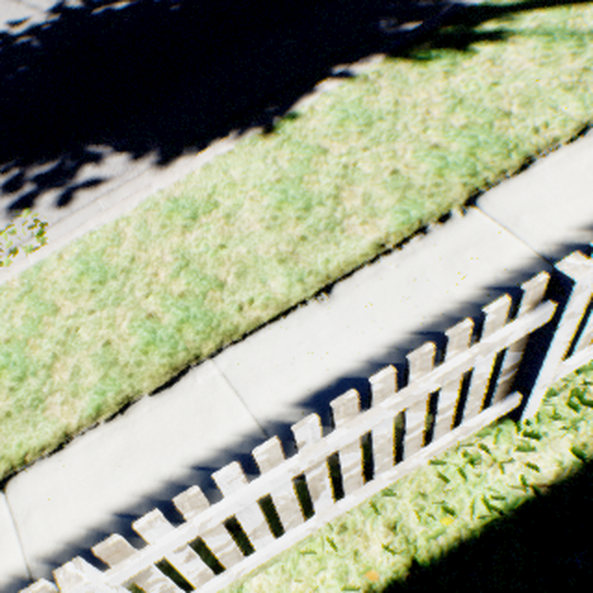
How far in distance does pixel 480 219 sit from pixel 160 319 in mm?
2461

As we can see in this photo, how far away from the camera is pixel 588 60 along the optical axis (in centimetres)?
574

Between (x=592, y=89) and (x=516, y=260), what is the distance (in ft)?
6.02

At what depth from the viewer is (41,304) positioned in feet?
15.9

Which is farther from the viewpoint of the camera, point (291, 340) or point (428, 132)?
point (428, 132)

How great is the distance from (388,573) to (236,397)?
1.48 metres

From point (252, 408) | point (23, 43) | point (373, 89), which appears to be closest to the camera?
point (252, 408)

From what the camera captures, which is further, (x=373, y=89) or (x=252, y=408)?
(x=373, y=89)

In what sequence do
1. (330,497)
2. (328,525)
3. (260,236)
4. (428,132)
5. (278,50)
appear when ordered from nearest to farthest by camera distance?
(330,497), (328,525), (260,236), (428,132), (278,50)

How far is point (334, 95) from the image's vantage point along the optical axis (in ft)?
19.8

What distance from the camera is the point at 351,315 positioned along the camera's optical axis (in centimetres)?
436

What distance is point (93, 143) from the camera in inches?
253

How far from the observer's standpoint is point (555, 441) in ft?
12.1

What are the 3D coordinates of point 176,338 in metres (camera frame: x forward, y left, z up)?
(4.42, 0.91, -0.32)

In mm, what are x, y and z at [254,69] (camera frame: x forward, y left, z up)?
(6759, 506, 2307)

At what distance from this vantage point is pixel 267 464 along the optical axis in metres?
2.53

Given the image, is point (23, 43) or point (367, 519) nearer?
point (367, 519)

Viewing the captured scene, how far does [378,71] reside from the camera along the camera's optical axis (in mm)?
6151

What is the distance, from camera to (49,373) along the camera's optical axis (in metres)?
4.36

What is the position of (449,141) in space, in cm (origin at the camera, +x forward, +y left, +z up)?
(537, -116, 117)

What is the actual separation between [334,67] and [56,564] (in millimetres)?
5331

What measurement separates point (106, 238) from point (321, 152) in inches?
79.1

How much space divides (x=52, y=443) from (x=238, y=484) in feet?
6.83
